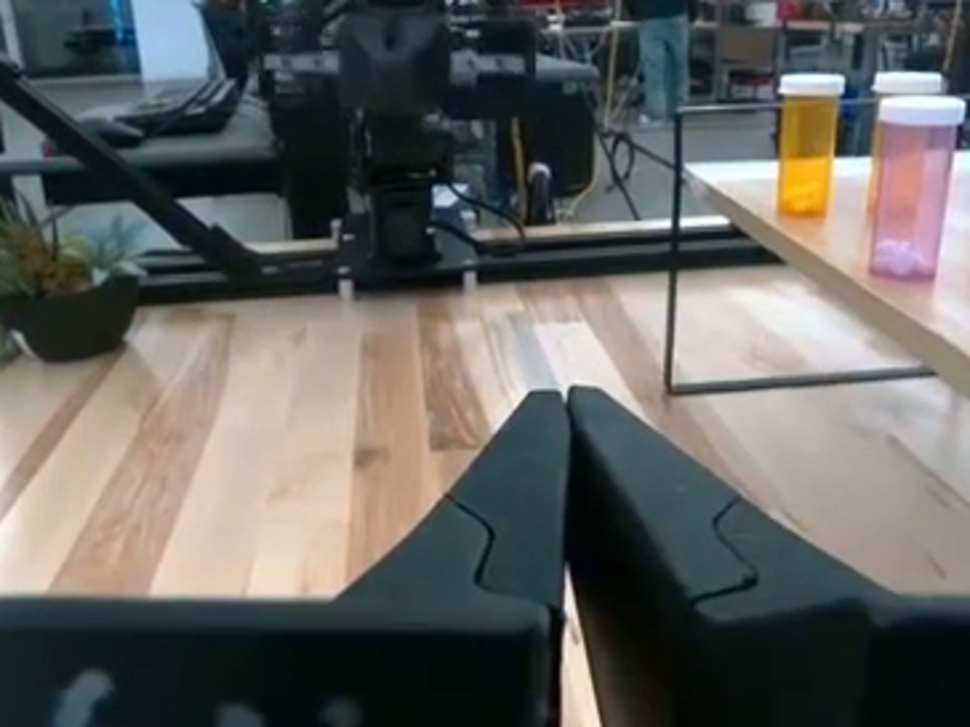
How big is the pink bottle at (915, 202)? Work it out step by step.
True size ≈ 6.3 cm
Endpoints: (911, 279), (921, 98)
Size in pixels = √((921 − 911)² + (279 − 98)²) = 181 px
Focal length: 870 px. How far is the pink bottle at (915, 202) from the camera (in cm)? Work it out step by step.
Depth = focal length × true size / size in pixels = 870 × 6.3 / 181 = 30.3 cm
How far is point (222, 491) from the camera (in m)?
0.462
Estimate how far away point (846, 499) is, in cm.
43.5
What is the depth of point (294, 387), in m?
0.581
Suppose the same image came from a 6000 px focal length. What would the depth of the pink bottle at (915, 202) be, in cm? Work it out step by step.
Depth = focal length × true size / size in pixels = 6000 × 6.3 / 181 = 208.8 cm
